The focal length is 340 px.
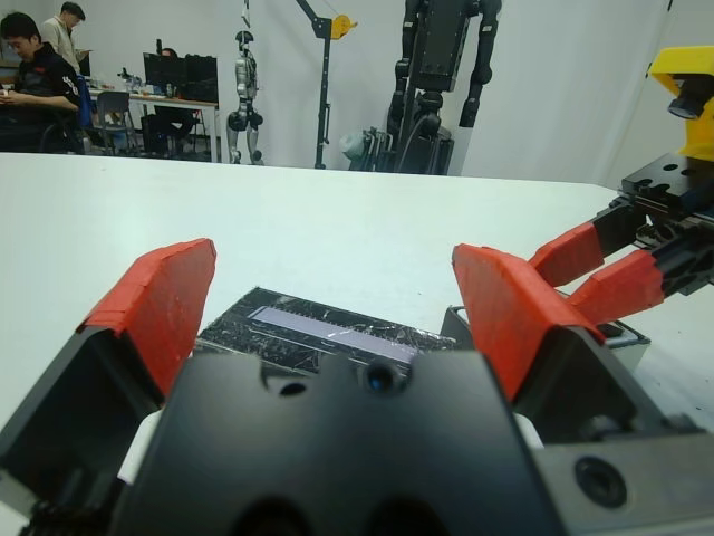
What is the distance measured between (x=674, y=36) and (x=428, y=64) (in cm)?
153.2

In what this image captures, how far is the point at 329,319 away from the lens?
0.17 meters

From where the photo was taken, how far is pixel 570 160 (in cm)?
183.9

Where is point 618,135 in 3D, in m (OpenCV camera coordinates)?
(1.537, -0.799, 1.802)

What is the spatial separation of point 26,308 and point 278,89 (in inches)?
55.92

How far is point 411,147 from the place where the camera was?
1.16 metres

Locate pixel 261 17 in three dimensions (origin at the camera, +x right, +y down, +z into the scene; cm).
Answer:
(-28.4, -99.4, 125.2)

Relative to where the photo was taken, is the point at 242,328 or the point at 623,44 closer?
the point at 242,328

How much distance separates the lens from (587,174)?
6.181ft

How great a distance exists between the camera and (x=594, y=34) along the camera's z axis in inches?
61.72

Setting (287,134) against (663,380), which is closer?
(663,380)

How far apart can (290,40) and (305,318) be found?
4.900 ft

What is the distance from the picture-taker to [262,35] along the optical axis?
127.9 cm

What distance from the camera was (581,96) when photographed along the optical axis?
5.554 feet

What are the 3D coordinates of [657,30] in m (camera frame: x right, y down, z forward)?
(1.607, -1.260, 1.581)

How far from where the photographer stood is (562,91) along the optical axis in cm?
167.3

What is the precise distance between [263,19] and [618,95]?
5.912ft

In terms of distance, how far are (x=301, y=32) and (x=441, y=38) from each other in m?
0.59

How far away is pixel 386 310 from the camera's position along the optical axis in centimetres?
24.3

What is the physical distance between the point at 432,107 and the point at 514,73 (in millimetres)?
832

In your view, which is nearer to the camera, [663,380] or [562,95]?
[663,380]
